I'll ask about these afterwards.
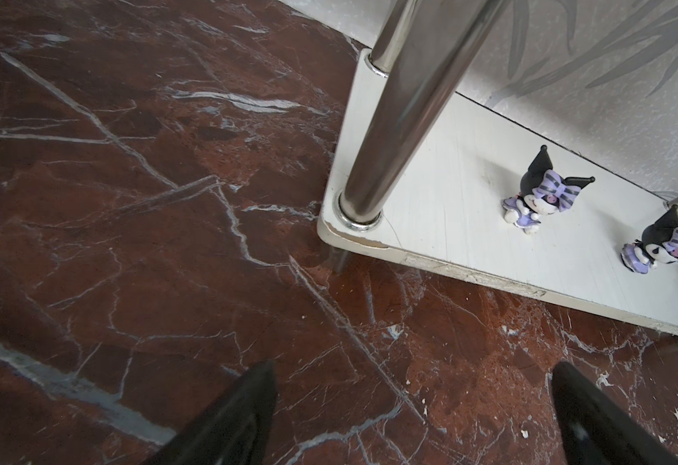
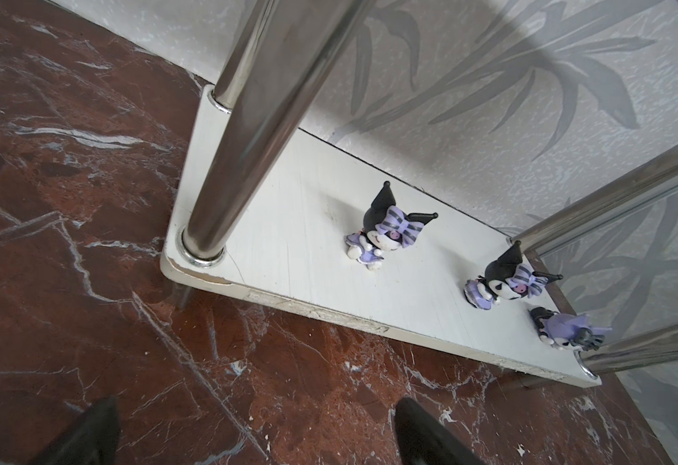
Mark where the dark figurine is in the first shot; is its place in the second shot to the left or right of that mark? left
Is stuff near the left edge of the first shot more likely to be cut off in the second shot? yes
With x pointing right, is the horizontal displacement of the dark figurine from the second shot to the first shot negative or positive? positive
